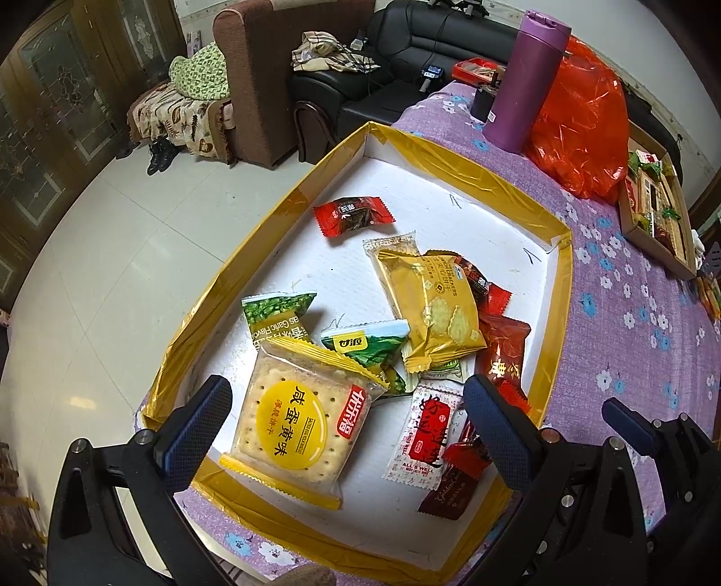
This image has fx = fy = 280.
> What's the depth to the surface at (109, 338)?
95.6 cm.
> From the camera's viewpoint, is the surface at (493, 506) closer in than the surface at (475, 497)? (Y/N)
Y.
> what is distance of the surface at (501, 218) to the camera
23.8 cm.
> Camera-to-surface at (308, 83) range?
91.3 cm.
